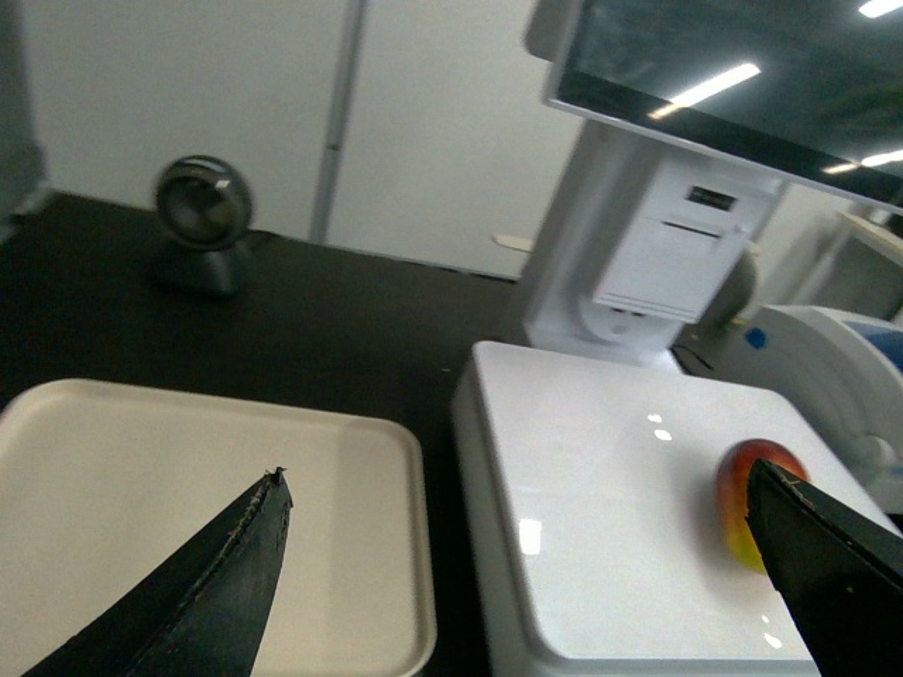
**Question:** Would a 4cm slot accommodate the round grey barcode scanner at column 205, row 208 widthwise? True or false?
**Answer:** false

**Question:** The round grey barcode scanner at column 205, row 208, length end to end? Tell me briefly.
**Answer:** Somewhere around 13.3cm.

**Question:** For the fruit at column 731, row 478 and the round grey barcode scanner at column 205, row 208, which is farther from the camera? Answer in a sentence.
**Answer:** The round grey barcode scanner sits farther back.

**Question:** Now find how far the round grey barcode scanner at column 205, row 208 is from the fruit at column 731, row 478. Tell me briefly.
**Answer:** Estimated: 51.8cm.

